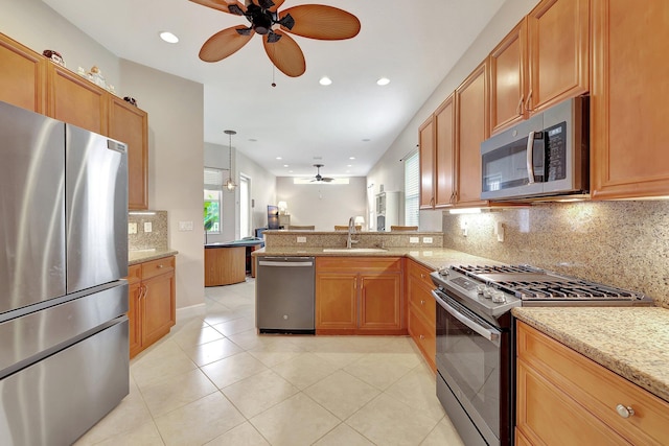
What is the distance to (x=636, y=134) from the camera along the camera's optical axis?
0.97 metres

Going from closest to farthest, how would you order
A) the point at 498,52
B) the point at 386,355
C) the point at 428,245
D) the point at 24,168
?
the point at 24,168 → the point at 498,52 → the point at 386,355 → the point at 428,245

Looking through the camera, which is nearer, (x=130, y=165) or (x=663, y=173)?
(x=663, y=173)

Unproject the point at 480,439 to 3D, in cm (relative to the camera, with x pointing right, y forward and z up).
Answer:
(72, 137, -107)

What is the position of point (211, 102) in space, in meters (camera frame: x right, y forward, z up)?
(-1.84, 4.14, 1.80)

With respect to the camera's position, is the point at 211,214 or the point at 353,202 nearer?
the point at 211,214

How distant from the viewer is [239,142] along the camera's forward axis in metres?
6.25

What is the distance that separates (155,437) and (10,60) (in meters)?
2.47

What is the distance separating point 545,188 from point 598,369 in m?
0.77

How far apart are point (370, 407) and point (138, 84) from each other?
4.06m

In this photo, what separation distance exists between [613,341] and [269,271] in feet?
8.53

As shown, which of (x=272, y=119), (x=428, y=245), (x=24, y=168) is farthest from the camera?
(x=272, y=119)

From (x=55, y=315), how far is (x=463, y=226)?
10.6 ft

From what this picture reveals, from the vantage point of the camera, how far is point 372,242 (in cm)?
346

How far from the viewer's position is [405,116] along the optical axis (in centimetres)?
470

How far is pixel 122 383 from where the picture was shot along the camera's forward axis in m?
1.91

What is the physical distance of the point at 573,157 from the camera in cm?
116

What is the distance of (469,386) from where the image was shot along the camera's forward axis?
147 centimetres

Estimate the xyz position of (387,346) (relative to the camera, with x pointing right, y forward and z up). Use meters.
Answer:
(0.53, 2.78, -1.24)

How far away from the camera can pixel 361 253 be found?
296 centimetres

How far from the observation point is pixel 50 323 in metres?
1.42

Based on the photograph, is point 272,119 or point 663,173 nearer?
point 663,173

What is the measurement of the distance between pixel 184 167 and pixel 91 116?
1255mm
